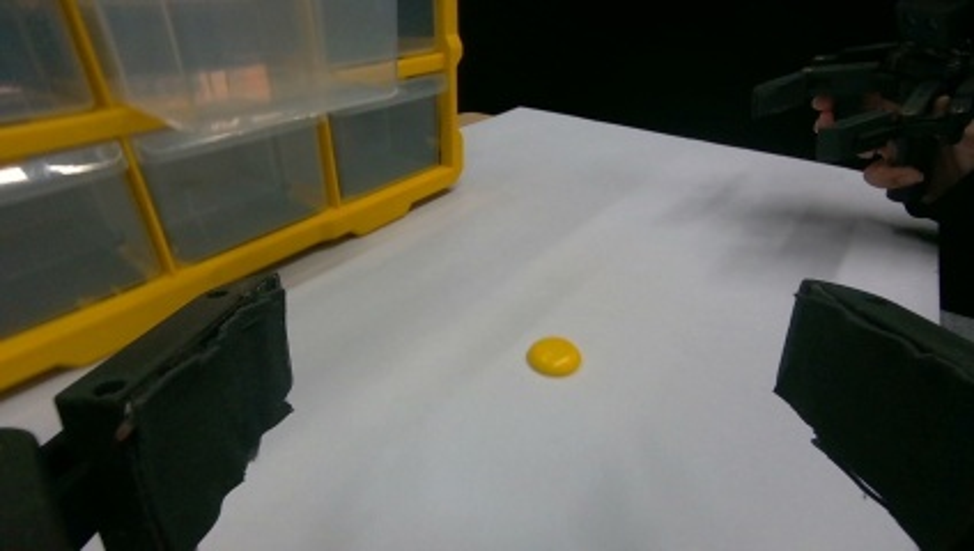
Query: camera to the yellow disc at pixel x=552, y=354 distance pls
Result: 10.6 inches.
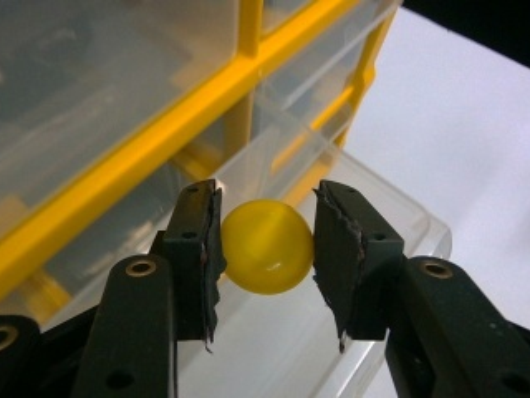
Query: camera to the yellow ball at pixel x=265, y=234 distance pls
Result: 3.5 inches.
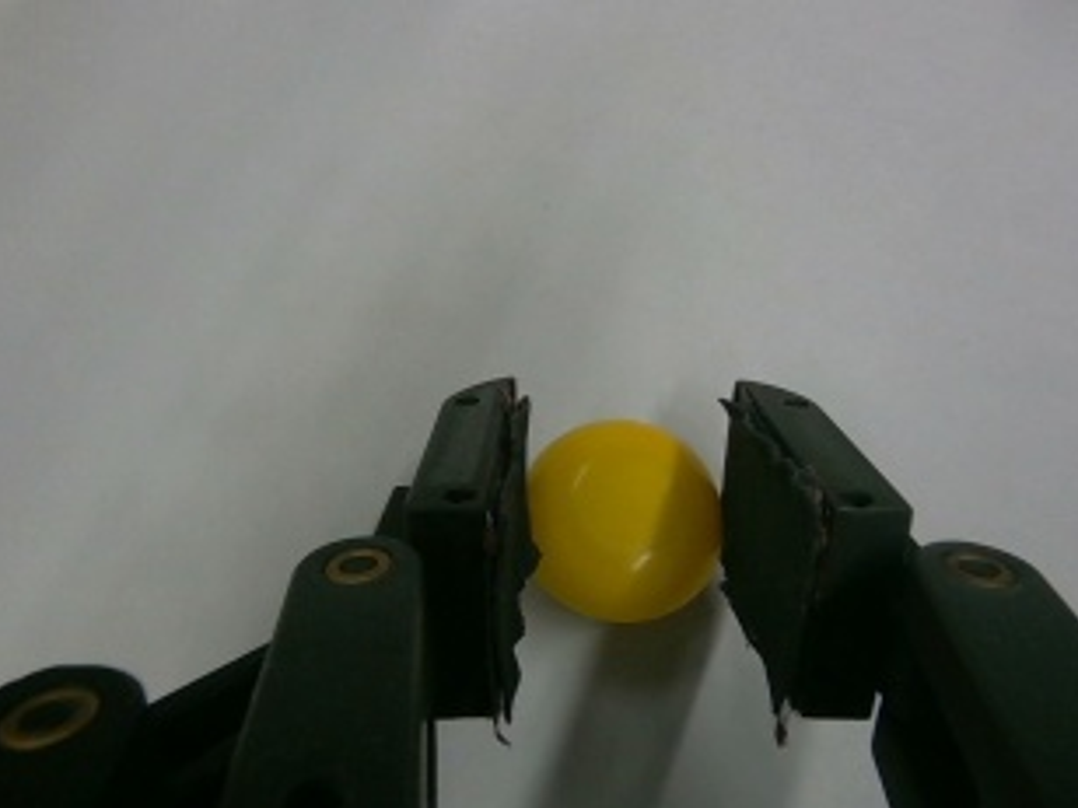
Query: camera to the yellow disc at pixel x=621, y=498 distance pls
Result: 3.5 inches.
